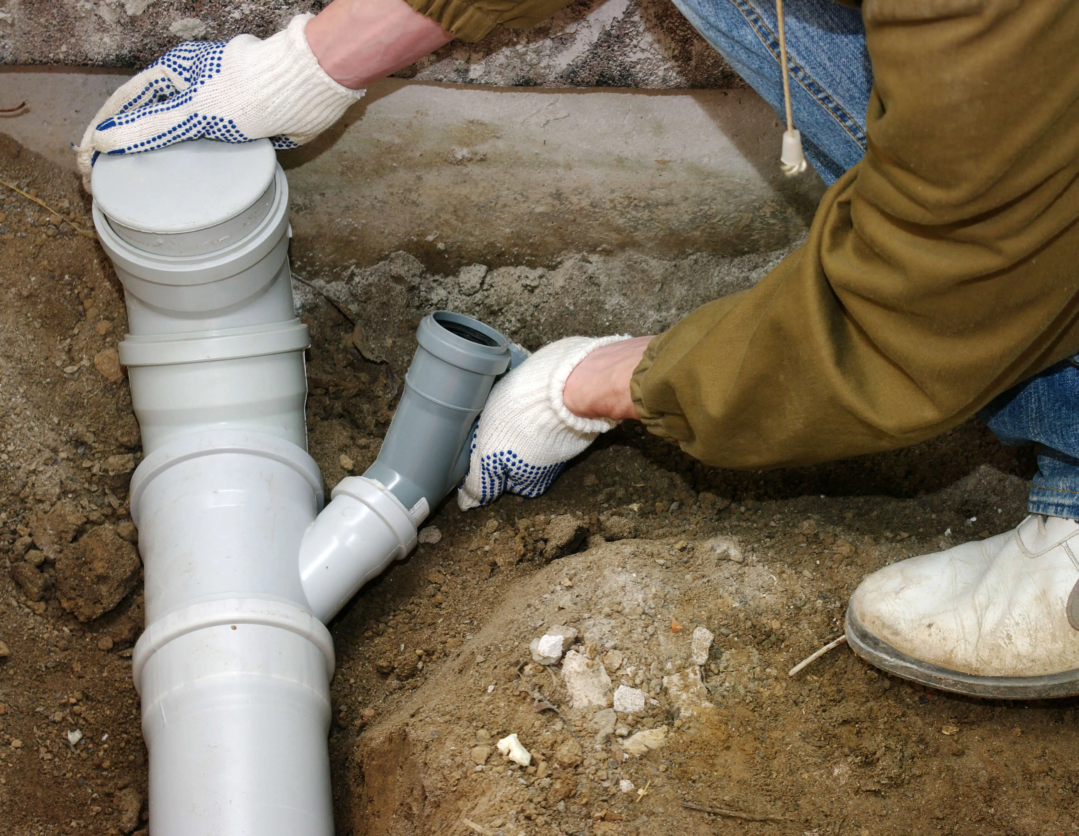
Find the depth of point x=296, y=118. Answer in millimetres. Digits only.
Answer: 824
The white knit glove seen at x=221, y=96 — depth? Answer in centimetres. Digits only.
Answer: 80.1
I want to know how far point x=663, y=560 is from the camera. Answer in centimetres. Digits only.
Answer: 82.8
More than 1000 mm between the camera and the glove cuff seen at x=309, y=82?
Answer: No
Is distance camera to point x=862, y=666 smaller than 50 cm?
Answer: No
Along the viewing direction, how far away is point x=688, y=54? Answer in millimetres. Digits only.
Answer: 880
